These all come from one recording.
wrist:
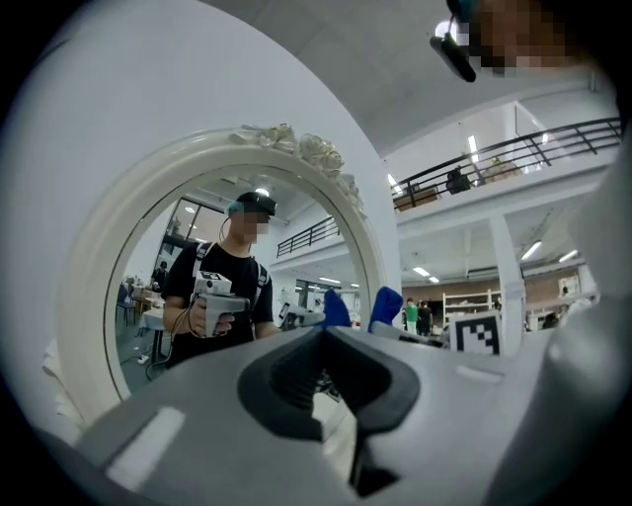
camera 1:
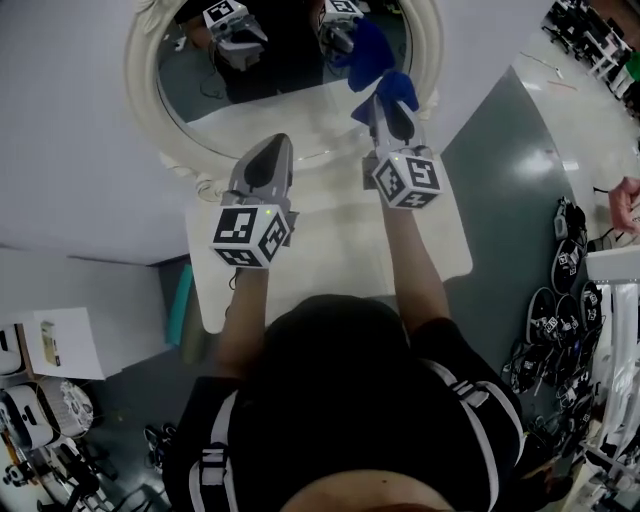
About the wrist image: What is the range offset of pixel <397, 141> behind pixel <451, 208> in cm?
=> 102
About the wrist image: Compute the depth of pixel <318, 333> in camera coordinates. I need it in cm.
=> 8
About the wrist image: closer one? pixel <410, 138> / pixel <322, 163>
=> pixel <322, 163>
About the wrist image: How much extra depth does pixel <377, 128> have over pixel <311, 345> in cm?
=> 272
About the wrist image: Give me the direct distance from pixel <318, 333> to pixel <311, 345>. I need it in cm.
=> 1
